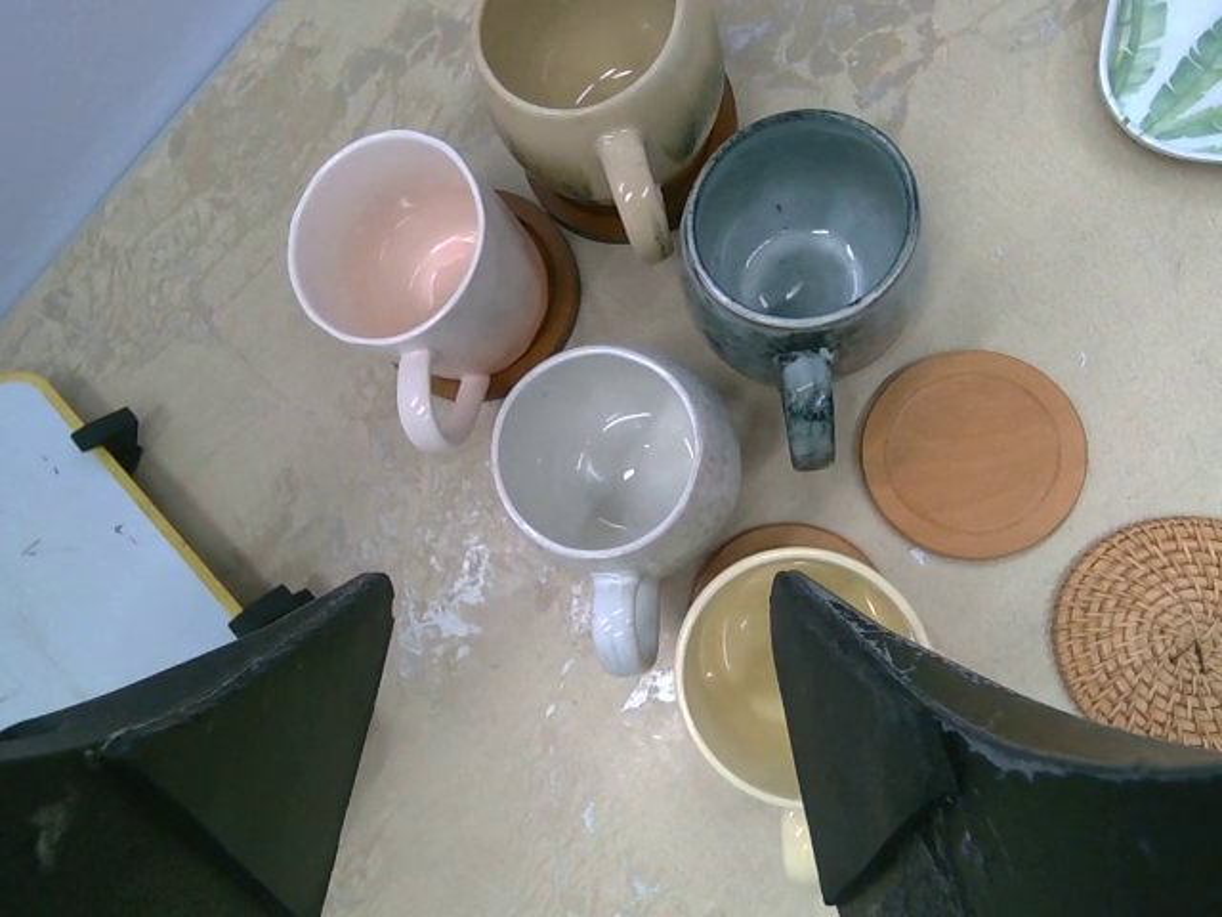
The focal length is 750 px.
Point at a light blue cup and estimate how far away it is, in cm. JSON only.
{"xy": [799, 230], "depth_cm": 33.3}
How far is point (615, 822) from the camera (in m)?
0.341
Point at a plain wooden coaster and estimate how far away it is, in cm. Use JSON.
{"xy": [974, 440], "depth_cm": 31.6}
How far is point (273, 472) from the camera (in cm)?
40.6
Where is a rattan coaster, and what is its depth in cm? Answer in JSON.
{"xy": [1138, 602], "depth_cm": 29.5}
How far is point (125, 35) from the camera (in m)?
0.425
